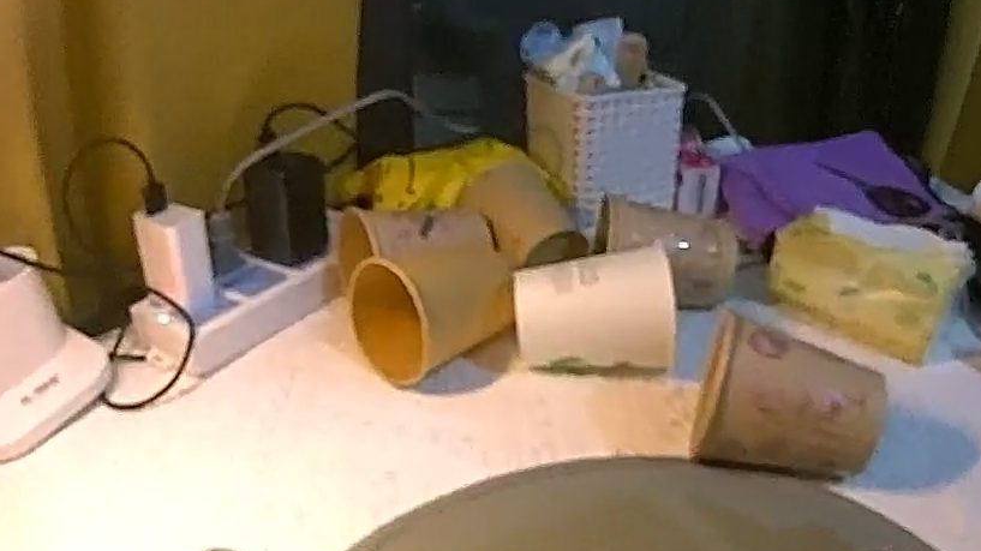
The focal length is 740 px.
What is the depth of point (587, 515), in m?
0.312
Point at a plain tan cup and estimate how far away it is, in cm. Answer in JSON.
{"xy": [510, 193], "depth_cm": 47.3}
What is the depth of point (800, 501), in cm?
31.9
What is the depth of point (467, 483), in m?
0.332
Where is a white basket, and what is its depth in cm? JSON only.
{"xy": [610, 145], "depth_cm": 52.1}
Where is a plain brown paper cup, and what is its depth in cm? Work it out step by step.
Pixel: (784, 405)
Opposite edges: (777, 469), (808, 343)
Size in pixels = √((808 − 777)² + (469 − 343)²) = 130 px
Actual size ≈ 5.9 cm
Distance = focal length × actual size / size in pixels = 740 × 5.9 / 130 = 33.6 cm
